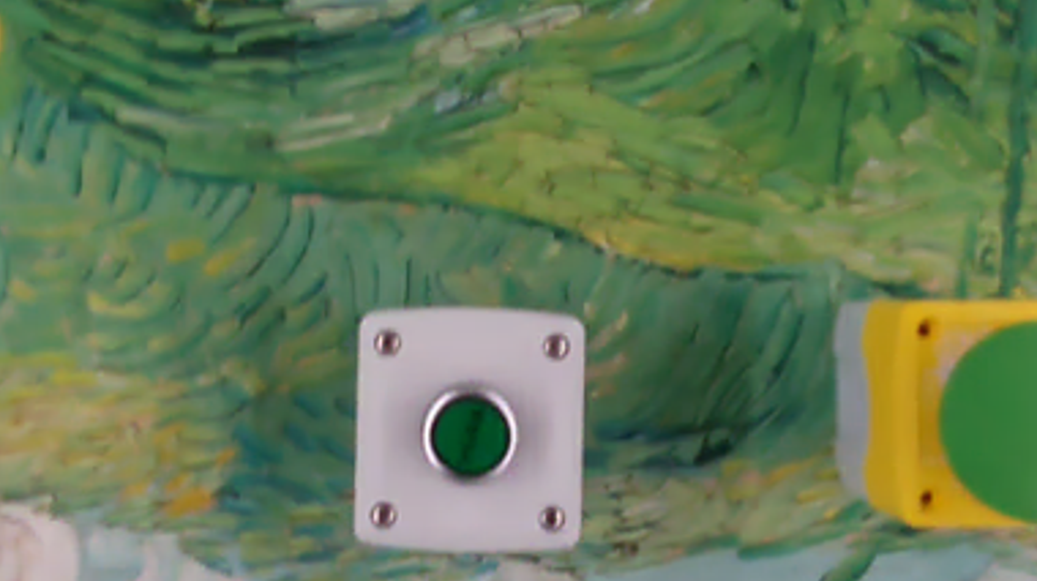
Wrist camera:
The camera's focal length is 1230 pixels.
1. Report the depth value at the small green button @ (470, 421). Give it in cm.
36.9 cm.
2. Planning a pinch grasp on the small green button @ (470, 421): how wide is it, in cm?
2.5 cm.
